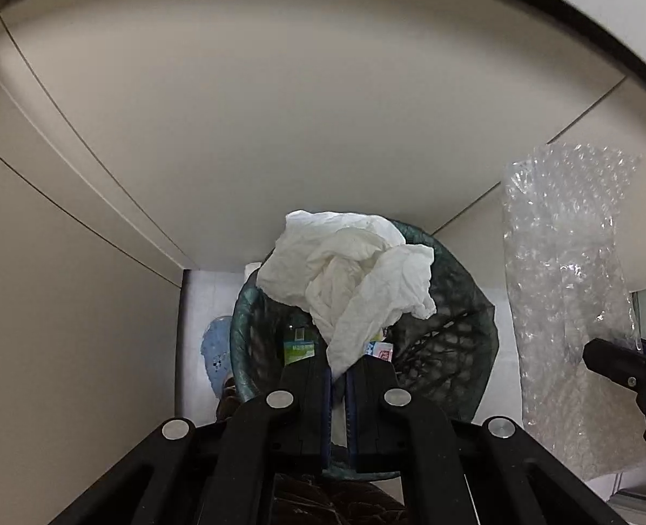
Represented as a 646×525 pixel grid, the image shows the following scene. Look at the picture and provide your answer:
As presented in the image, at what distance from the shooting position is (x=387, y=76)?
6.70 inches

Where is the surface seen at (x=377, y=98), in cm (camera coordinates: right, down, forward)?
(3.4, -10.3, 19.0)

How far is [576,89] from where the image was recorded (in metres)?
0.144

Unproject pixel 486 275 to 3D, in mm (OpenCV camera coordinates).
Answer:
(303, 26, 566)

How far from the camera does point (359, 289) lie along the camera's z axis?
0.099 meters

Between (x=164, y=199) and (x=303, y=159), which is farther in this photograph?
(x=164, y=199)

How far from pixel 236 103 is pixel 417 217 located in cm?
24.3

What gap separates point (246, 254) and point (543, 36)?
519 mm

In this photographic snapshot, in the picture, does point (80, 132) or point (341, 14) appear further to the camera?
point (80, 132)

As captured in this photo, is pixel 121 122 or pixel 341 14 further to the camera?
pixel 121 122

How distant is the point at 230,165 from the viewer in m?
0.279

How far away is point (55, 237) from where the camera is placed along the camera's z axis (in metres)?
0.255

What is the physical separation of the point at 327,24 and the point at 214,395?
794 millimetres

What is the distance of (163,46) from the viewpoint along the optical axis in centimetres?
14.3

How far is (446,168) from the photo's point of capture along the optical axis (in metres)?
0.262

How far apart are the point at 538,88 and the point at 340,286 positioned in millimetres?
180

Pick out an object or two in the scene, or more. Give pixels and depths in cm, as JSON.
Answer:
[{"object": "crumpled white paper tissue", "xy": [350, 274], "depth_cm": 10.3}]

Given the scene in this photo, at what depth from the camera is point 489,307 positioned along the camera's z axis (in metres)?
0.341
